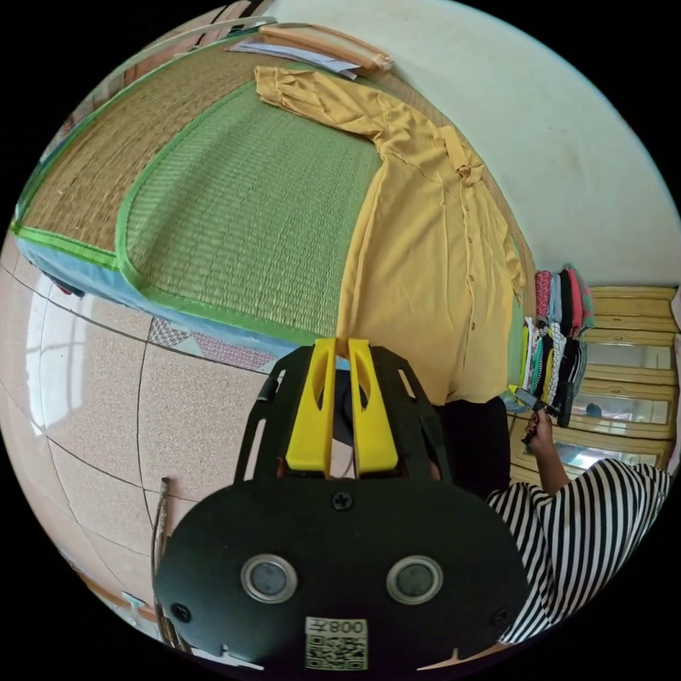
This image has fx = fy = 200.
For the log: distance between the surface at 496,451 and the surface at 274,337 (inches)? That's roughly 21.7 in.
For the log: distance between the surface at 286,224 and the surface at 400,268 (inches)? That's roughly 5.5 in.
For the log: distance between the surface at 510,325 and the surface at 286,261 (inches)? That's roughly 23.9 in.
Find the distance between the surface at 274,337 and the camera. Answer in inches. The camera is 6.2 in from the surface at 274,337.
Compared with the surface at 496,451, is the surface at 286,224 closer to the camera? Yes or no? yes
